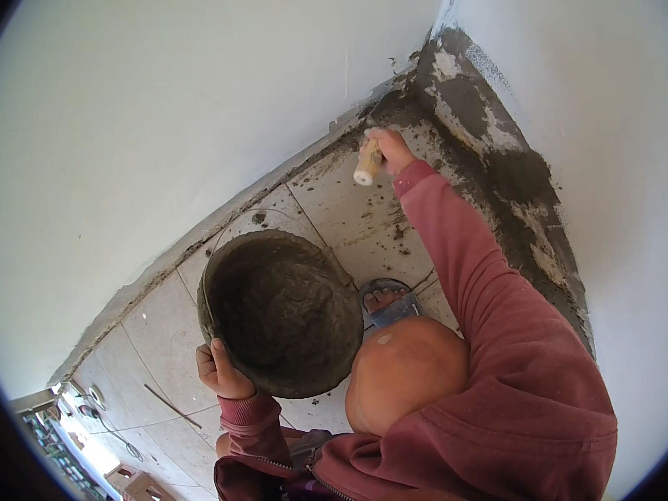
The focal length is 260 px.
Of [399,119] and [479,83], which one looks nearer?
[479,83]

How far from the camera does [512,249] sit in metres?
0.552

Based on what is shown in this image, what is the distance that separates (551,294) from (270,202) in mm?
771

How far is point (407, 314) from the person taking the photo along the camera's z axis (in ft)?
1.764

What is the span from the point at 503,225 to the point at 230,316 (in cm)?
67.7

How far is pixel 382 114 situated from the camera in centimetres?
57.9

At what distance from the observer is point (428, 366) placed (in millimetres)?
170

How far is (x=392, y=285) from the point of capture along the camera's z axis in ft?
1.844

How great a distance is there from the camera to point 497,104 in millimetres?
317

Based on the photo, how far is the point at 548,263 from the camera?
0.451 m

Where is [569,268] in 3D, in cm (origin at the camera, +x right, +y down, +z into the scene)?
(49.4, 6.5, 37.1)

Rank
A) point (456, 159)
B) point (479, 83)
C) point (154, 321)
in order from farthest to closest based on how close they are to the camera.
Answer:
point (154, 321) > point (456, 159) > point (479, 83)

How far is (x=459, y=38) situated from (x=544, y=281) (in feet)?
1.985

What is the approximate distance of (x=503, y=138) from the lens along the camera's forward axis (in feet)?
1.200

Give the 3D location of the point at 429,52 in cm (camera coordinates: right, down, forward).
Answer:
(18.3, -38.3, 36.4)

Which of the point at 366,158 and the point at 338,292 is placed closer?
the point at 366,158

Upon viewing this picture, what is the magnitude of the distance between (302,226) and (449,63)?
1.573 ft

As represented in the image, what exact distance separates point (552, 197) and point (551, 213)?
4.1cm

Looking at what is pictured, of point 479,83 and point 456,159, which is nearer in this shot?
point 479,83

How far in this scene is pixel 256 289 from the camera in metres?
0.511

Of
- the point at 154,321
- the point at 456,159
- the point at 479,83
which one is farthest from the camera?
the point at 154,321

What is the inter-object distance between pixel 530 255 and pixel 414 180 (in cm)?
41.6

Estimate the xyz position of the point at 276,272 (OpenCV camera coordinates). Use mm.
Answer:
(-117, 45, 509)
